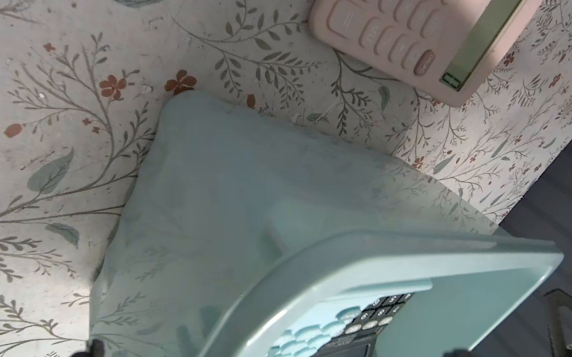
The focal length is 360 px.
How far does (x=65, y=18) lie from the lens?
0.15 metres

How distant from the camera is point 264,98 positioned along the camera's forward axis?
0.23 metres

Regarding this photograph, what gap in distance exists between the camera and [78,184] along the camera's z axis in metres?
0.20

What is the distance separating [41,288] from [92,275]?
0.03m

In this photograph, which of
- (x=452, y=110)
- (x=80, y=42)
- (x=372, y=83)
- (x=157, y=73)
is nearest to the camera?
(x=80, y=42)

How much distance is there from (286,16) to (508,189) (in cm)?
51.8

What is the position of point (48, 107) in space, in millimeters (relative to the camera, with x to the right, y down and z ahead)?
(-117, -32, 167)

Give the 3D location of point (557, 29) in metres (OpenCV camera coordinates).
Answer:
(0.273, -0.142, 0.373)

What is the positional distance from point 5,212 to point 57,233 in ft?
0.10

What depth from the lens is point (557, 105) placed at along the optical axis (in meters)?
0.49

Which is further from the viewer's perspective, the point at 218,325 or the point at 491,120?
the point at 491,120

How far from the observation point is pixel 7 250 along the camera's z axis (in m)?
0.20

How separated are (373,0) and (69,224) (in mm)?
220

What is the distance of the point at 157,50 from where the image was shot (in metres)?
0.18

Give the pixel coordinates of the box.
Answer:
[363, 257]

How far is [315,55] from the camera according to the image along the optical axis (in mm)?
234

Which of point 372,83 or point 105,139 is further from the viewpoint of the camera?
point 372,83

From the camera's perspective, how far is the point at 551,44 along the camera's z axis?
38.3 centimetres
